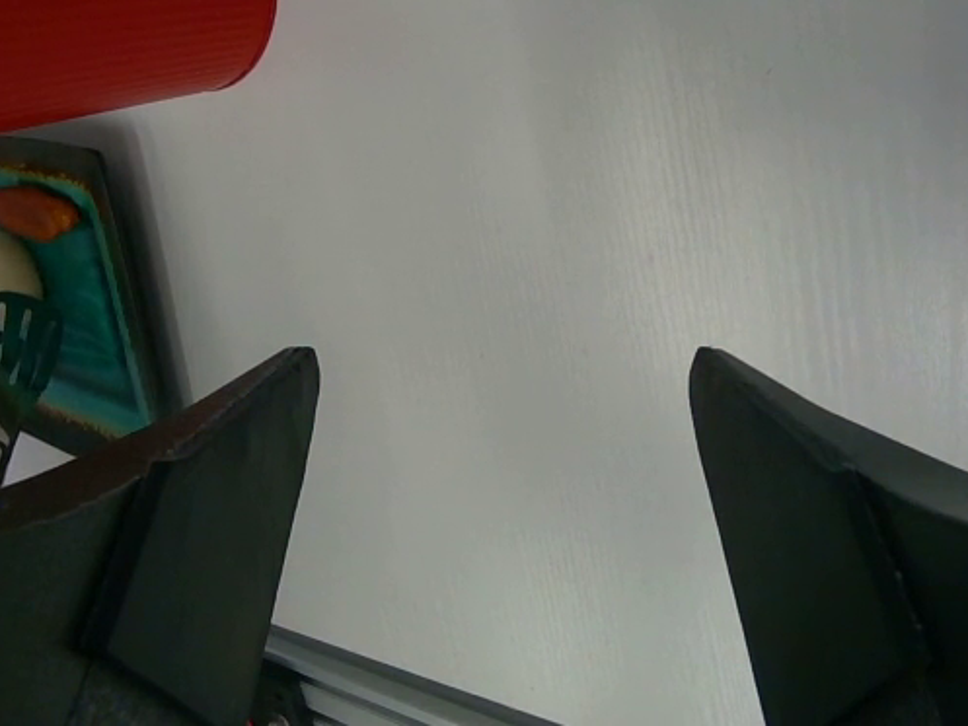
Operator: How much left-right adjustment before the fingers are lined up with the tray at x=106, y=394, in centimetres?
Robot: I need to move sideways to line up with the tray, and the move is 23.5 centimetres to the left.
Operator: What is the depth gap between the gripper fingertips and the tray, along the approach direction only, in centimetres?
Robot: The approach-axis offset between the TCP and the tray is 15.0 centimetres.
